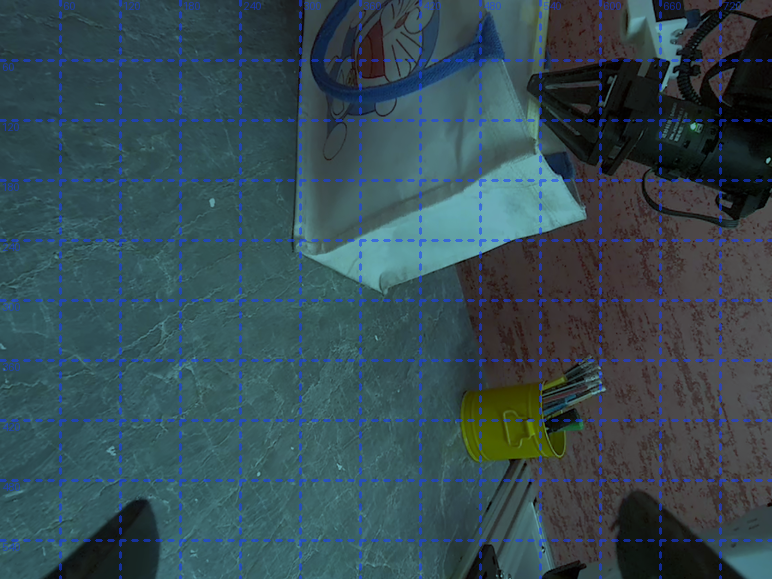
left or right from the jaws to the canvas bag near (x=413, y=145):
Right.
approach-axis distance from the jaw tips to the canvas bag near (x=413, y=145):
33.3 cm.
